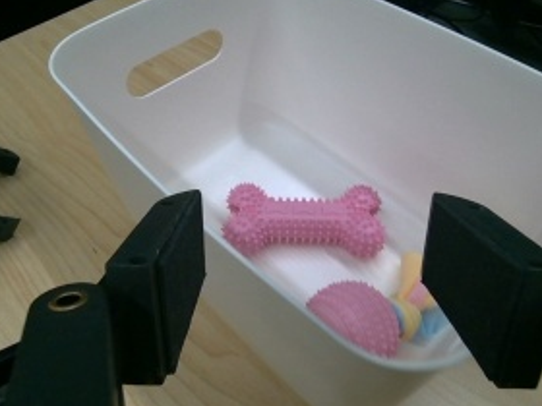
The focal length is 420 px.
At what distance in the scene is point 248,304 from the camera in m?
0.192

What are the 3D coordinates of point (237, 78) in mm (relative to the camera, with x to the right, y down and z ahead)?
(-28, -105, 355)

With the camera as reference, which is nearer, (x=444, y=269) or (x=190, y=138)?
(x=444, y=269)

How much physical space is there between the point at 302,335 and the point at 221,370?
0.135 m

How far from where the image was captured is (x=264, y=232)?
30.0cm

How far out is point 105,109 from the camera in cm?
28.3

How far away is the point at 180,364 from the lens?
0.900ft

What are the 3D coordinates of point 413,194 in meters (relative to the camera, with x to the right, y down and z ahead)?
(0.109, -0.007, 0.320)

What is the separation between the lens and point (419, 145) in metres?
0.294

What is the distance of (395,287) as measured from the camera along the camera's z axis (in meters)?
0.296

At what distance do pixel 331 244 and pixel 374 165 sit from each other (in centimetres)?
7.6

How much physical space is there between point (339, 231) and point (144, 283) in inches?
9.44

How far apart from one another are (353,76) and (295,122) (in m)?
0.086

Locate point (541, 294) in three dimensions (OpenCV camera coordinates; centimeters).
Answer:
(4.3, 1.5, 6.6)

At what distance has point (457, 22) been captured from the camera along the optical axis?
5.562 ft

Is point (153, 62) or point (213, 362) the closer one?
point (213, 362)

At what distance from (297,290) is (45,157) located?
264mm

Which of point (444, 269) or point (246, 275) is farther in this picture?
point (246, 275)

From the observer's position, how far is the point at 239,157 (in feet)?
1.242

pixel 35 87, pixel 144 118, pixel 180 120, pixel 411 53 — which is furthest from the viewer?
pixel 35 87

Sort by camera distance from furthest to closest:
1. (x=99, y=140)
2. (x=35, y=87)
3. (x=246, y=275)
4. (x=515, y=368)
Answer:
1. (x=35, y=87)
2. (x=99, y=140)
3. (x=246, y=275)
4. (x=515, y=368)

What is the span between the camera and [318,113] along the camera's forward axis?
13.99 inches

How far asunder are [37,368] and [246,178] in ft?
1.031
